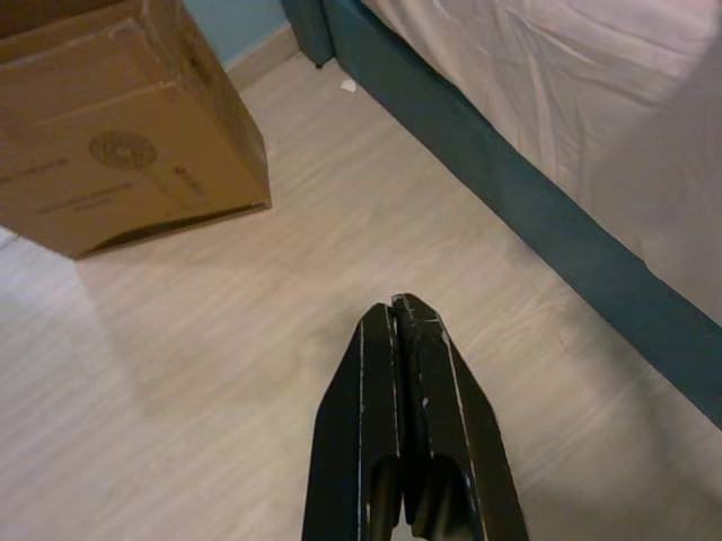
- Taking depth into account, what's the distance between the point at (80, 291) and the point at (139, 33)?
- 579 mm
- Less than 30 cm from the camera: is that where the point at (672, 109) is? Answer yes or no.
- no
